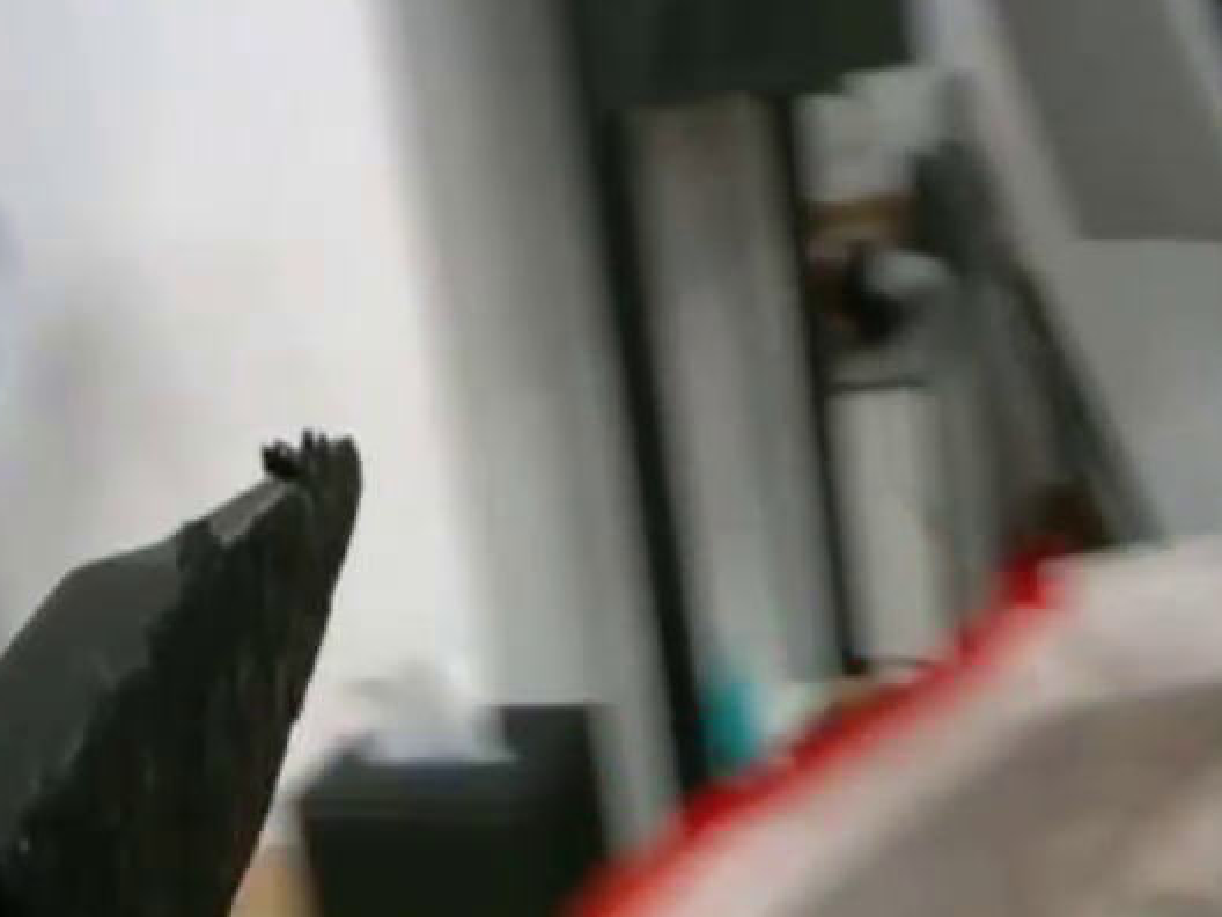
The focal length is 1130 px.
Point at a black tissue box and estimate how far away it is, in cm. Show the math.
Pixel: (450, 864)
Opposite edges: (309, 860), (601, 827)
Size in pixels = √((601 − 309)² + (860 − 827)²) = 294 px
True size ≈ 20.2 cm
Depth = focal length × true size ÷ size in pixels = 1130 × 20.2 ÷ 294 = 77.6 cm
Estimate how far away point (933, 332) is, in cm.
203.2
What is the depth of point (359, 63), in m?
0.78
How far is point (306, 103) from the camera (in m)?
0.80
